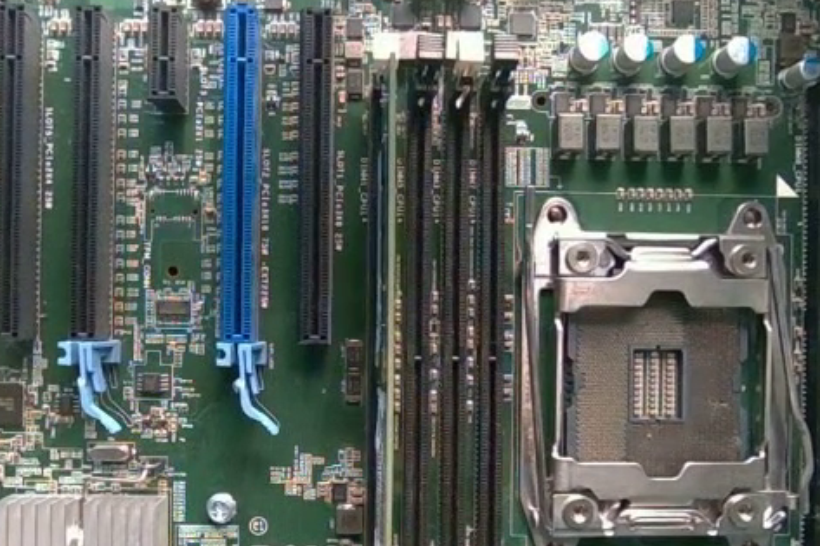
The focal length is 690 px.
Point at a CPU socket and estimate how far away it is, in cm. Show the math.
Position in the image: (659, 377)
Edges: (656, 236), (656, 536)
Size in pixels = 536 - 236 = 300 px
Physical size ≈ 8.3 cm
Distance from the camera = focal length * physical size / size in pixels = 690 * 8.3 / 300 = 19.1 cm
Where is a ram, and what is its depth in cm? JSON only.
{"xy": [389, 342], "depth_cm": 18.7}
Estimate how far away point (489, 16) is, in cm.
19.3
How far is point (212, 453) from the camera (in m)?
0.190
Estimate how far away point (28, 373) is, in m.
0.190
